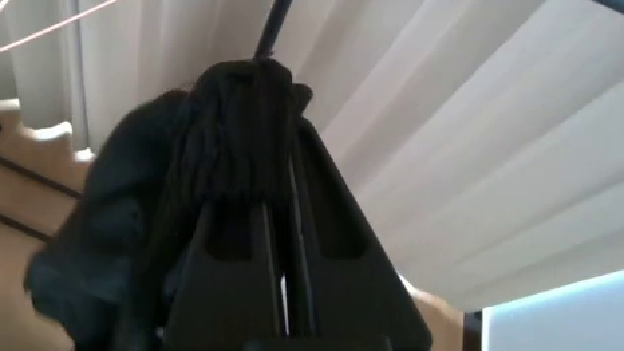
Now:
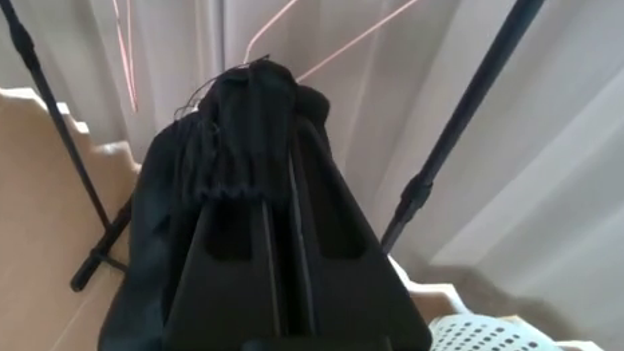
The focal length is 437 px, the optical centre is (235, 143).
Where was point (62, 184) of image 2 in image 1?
out of view
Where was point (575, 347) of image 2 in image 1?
hidden
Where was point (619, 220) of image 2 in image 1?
[407, 158]
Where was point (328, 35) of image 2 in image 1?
out of view
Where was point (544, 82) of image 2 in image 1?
[356, 33]
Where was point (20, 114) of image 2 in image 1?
out of view
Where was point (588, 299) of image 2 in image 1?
[387, 227]
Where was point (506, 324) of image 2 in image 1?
hidden
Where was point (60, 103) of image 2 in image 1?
out of view
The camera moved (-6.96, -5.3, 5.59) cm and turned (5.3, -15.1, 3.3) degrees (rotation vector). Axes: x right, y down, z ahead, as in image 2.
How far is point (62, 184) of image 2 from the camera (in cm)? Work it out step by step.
Match in image 1: out of view, so can't triangulate
Estimated depth ≈ 157.9 cm
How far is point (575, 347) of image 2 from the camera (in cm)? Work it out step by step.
Match in image 1: hidden, so can't triangulate
Estimated depth ≈ 120.4 cm
